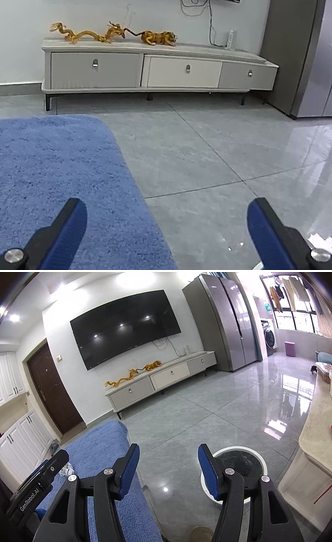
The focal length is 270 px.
(1) Determine the additional camera distance of the low cabinet at x=158, y=69 over the blue rug at x=5, y=150. Report lengths in m.
Solution: about 1.35 m
(2) Distance of the surface at x=124, y=126 from the lens (m)?
Solution: about 1.51 m
(3) which is deeper the surface at x=312, y=257 or the surface at x=80, y=95
Solution: the surface at x=80, y=95
(4) The surface at x=256, y=88 is less than 4 m from camera, true?
Solution: yes
(5) is the tall fridge at x=324, y=19 closer than 1 m to the camera
Solution: no
(6) Estimate the distance that separates the blue rug at x=5, y=150 and the tall fridge at x=324, y=19. Report lengths in m.
Solution: about 2.12 m
